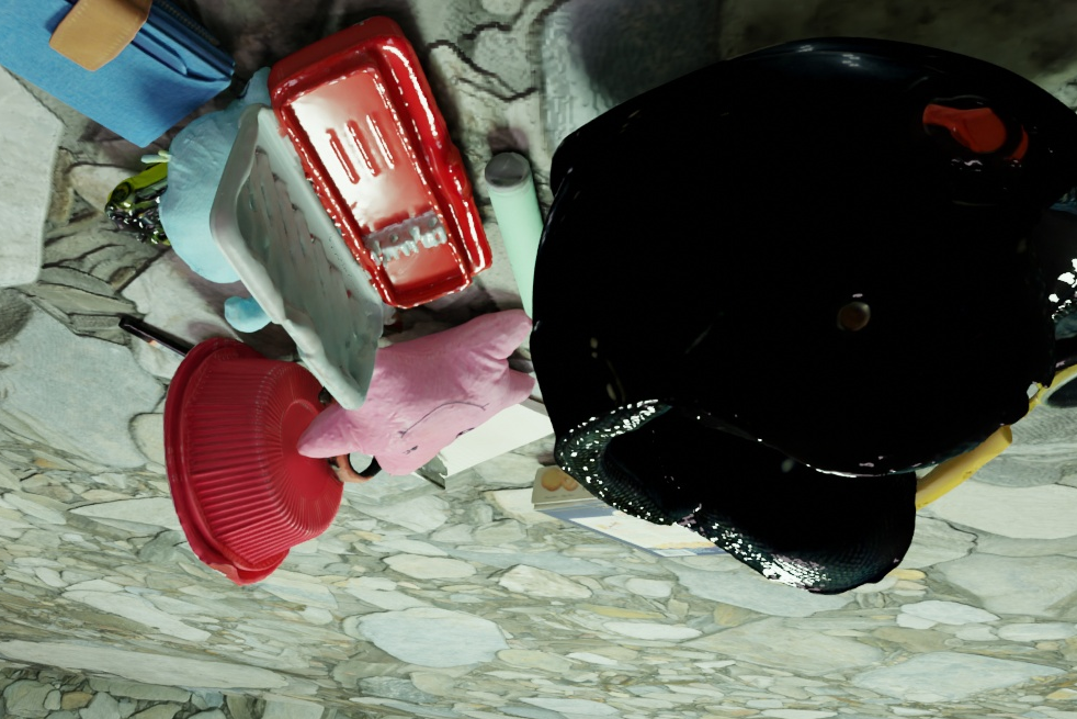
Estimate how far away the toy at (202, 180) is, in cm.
56.9
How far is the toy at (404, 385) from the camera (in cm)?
74.6
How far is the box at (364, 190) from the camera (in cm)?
54.9
